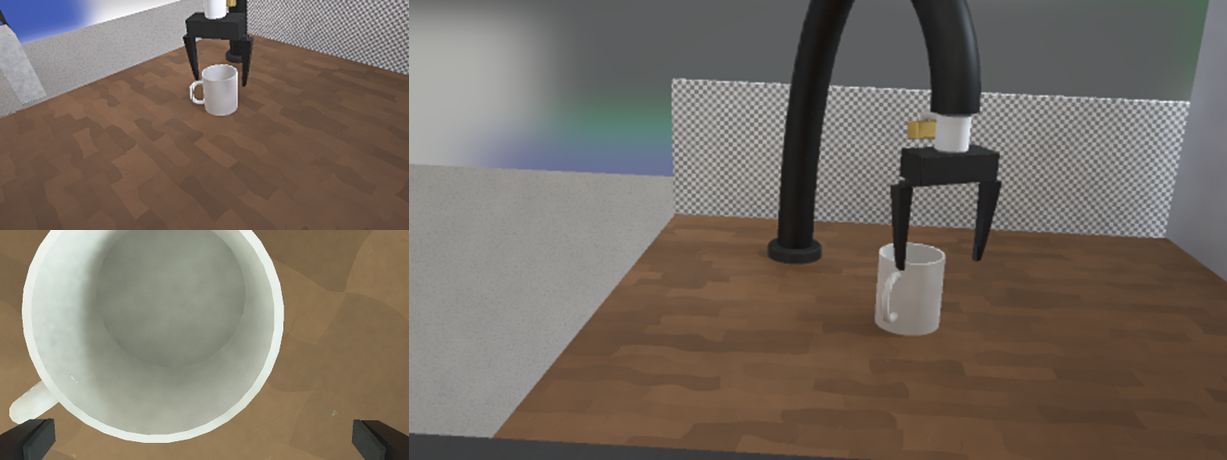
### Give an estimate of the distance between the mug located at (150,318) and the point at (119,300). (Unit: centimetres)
1.9cm

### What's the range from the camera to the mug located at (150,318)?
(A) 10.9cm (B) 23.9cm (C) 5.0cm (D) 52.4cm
B

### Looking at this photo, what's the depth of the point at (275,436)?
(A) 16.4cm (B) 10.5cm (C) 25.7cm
C

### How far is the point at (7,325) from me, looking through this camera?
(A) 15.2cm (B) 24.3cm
B

